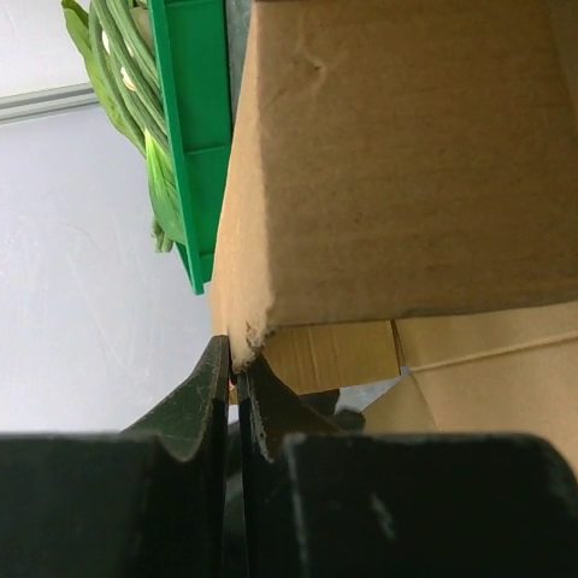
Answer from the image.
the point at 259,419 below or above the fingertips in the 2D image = below
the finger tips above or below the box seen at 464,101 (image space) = below
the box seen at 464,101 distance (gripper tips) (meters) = 0.094
